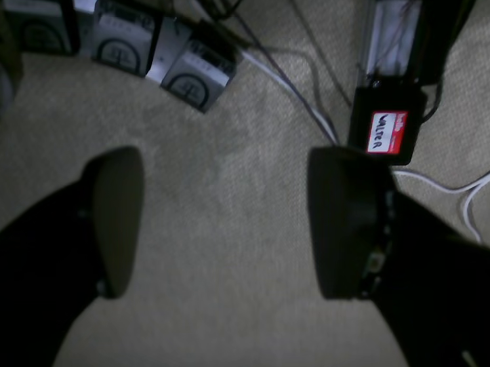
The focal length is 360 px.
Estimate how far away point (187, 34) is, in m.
0.48
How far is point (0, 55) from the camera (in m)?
0.55
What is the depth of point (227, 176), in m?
0.63
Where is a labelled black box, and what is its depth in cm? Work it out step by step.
Location: (387, 130)
Edge pixels: (352, 111), (420, 127)
Span in pixels = sqrt((420 - 352)^2 + (127 - 111)^2) = 70 px
True span ≈ 9.2 cm
Depth = focal length * true span / span in pixels = 360 * 9.2 / 70 = 47.3 cm
